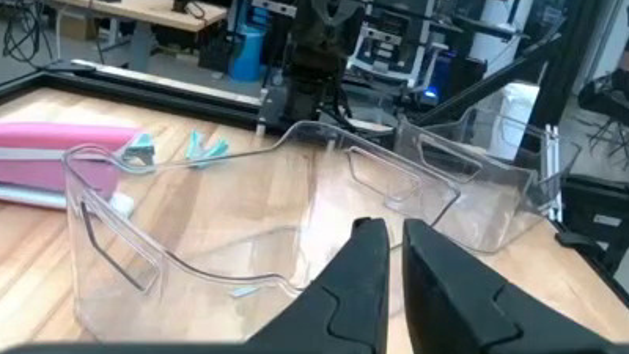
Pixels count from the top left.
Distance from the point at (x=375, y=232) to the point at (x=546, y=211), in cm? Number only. 67.2
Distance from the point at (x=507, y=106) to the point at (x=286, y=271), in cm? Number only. 50.2
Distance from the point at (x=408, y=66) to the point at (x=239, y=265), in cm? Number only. 337.0
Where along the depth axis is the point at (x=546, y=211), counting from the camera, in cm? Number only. 69.3
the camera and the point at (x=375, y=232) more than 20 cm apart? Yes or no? No
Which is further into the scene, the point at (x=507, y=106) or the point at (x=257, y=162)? point at (x=507, y=106)
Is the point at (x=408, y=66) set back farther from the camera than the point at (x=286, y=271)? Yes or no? Yes
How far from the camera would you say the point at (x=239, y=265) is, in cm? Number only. 43.2
